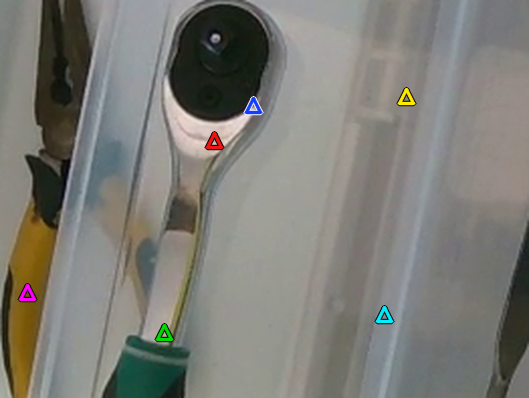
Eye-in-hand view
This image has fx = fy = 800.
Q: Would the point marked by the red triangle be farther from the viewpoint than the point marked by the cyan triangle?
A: no
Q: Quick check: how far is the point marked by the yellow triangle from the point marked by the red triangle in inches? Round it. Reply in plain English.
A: Around 4 inches.
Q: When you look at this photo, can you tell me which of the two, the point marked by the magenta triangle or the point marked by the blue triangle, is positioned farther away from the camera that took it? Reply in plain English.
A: It would be the point marked by the magenta triangle.
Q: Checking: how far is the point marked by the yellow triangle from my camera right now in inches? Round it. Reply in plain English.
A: Around 11 inches.
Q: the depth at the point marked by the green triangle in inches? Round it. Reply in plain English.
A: Maybe 8 inches.
